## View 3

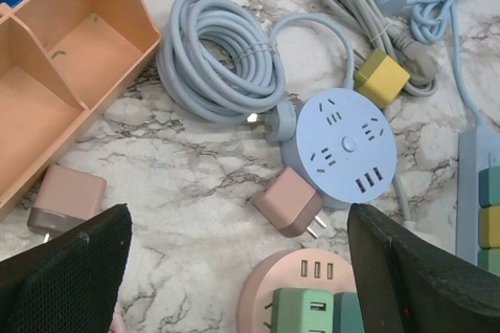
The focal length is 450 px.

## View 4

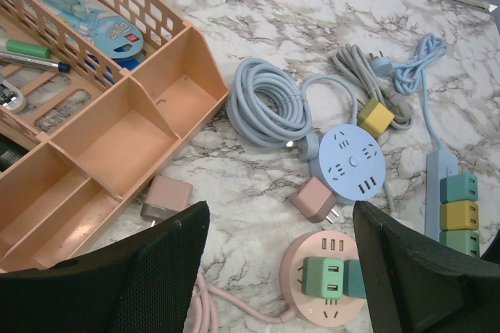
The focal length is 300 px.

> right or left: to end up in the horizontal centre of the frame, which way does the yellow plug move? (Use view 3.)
left
